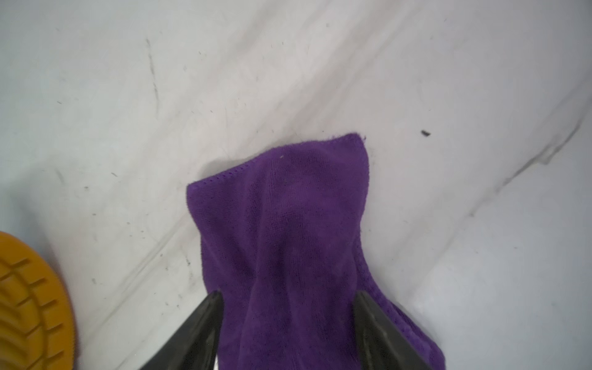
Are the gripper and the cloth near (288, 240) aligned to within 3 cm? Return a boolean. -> True
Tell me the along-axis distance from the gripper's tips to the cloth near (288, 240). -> Approx. 0.8 in.
